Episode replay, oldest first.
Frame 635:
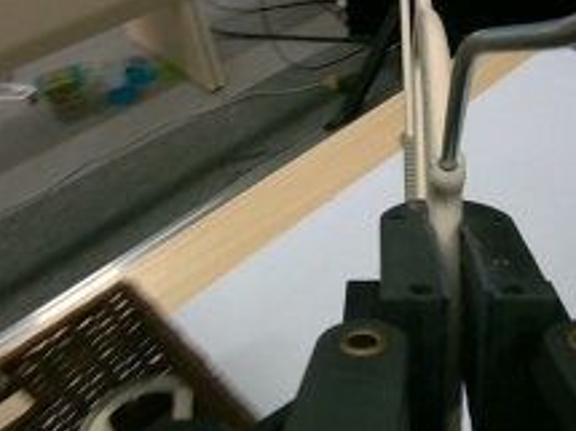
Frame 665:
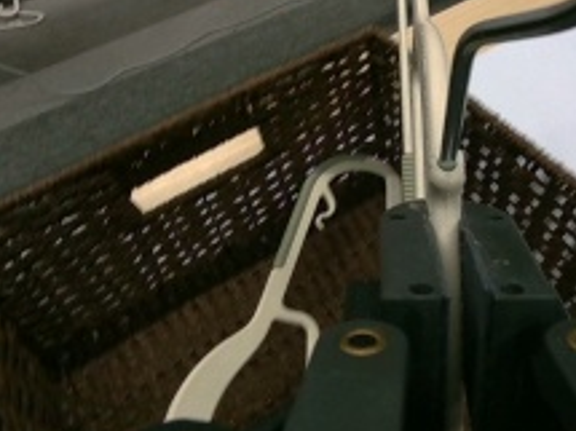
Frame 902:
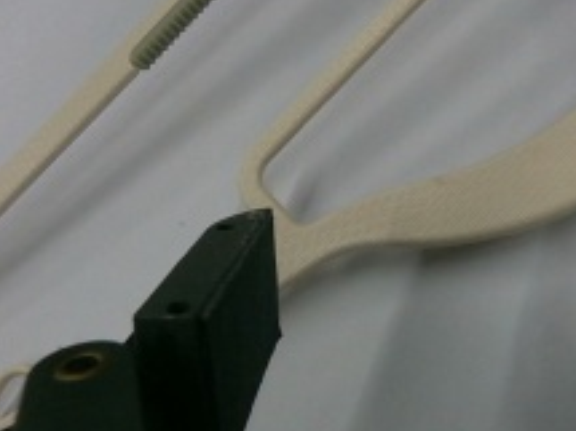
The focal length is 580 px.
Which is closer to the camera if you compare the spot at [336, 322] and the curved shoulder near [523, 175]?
The curved shoulder near [523, 175]
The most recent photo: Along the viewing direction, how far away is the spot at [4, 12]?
27cm
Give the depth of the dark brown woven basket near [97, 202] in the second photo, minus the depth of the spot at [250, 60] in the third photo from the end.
-171cm
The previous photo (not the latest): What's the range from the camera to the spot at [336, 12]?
169cm
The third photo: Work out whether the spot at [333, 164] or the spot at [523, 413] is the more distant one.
The spot at [333, 164]
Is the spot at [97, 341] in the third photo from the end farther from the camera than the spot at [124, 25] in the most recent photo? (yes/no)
Yes
